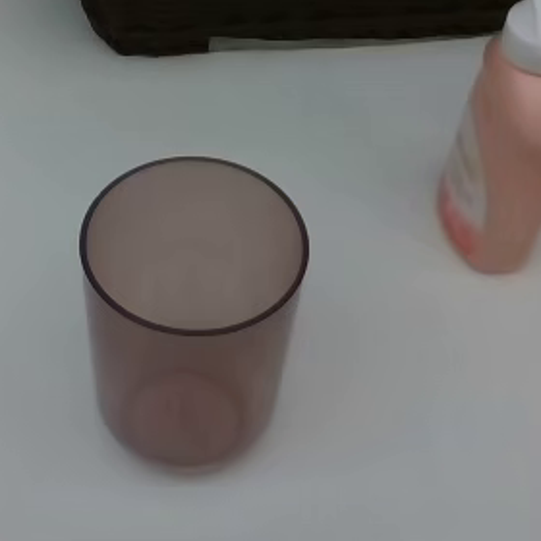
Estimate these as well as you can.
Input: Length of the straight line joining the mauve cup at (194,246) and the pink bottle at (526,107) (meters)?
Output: Around 0.127 meters, point to point.
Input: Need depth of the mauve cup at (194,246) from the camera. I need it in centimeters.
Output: That's 39.9 centimeters.
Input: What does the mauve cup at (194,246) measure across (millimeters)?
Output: 62 millimeters wide.
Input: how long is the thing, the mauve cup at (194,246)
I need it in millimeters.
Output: Looks like 105 millimeters.
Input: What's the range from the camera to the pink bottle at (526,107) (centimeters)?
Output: That's 41.3 centimeters.
